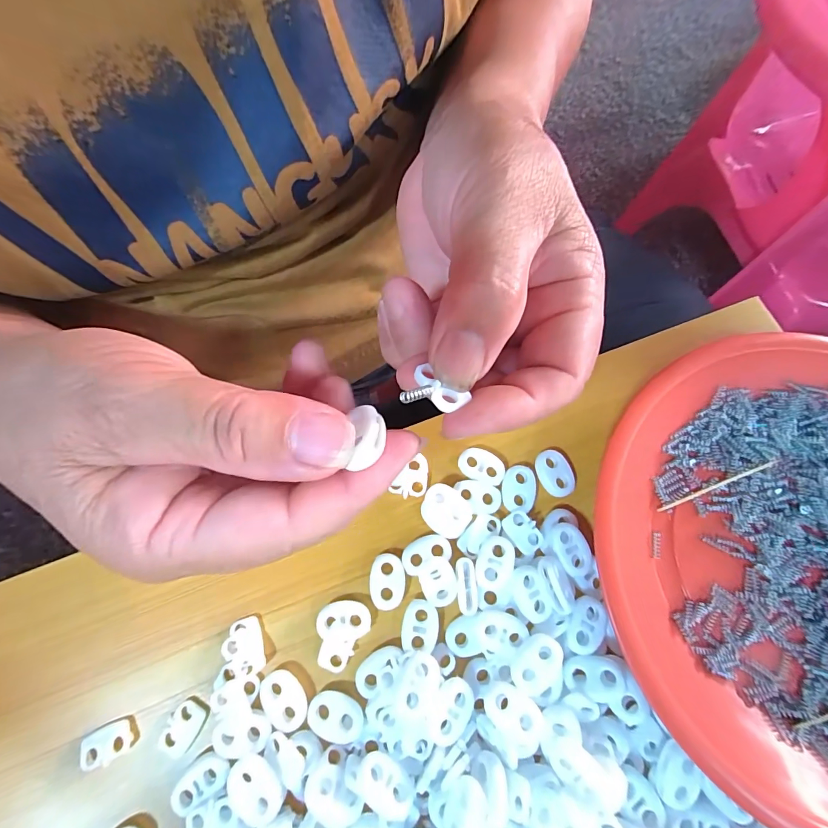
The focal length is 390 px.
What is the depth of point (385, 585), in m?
0.17
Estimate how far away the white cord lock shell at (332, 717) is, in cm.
15.4
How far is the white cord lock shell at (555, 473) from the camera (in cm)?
18.5
